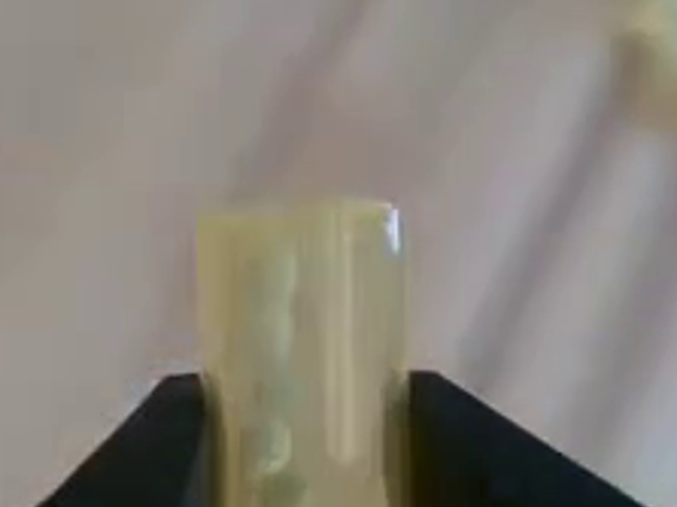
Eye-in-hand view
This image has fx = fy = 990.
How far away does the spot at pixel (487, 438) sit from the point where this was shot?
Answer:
Close to 9.0 centimeters.
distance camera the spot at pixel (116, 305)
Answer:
22.7 centimeters or so.
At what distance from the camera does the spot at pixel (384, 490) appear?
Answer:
The depth is 10.9 centimeters.
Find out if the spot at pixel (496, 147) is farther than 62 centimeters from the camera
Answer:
no
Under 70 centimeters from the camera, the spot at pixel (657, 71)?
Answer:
yes
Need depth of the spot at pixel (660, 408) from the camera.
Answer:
36.9 centimeters, roughly.
